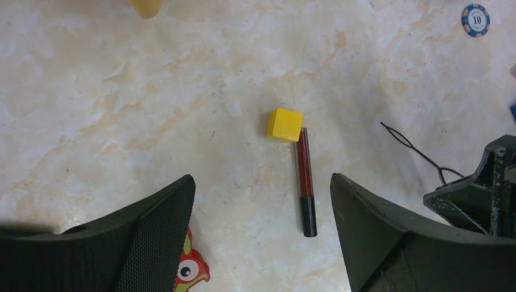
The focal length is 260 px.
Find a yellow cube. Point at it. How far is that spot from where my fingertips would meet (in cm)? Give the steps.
Where the fingertips would meet: at (262, 180), depth ≈ 14.9 cm
Yellow cube: at (285, 120), depth ≈ 23.1 cm
Ahead = object depth - fingertip depth = 23.1 - 14.9 = 8.2 cm
Right of the fingertips ≈ 2.0 cm
Down from the fingertips ≈ -4.2 cm
Total distance = sqrt(ahead^2 + right^2 + down^2) = sqrt(8.2^2 + 2.0^2 + (-4.2)^2) = 9.4 cm
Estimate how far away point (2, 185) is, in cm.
20.2
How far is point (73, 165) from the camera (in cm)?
21.4
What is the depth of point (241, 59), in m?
0.249
